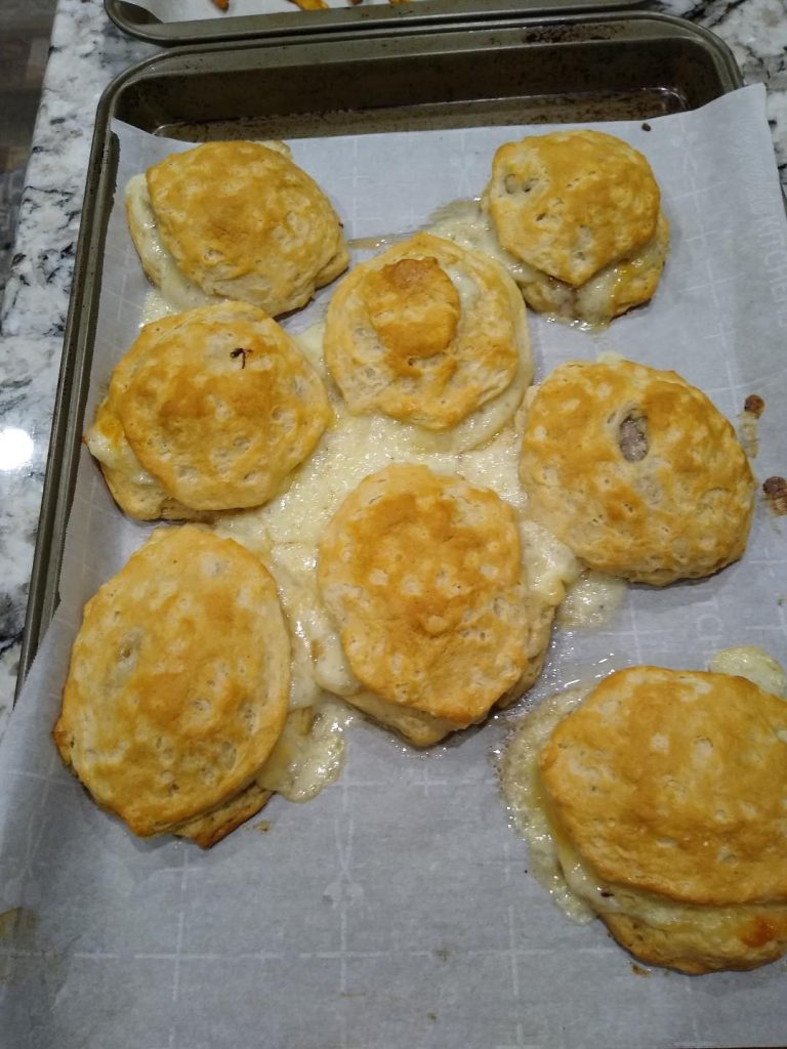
> Give me the longest visible dimension of the burnt crumb on pan at x=750, y=424.
[A] 0.160 m [B] 0.086 m [C] 0.025 m [D] 0.046 m
C
> Edge to edge, how wide is the biscuit with cheese oozing out at x=179, y=686?
[A] 0.076 m [B] 0.147 m
A
> I want to know how far the burnt crumb on pan at x=750, y=424 is from the camera.
[A] 0.100 m [B] 0.446 m [C] 0.211 m
B
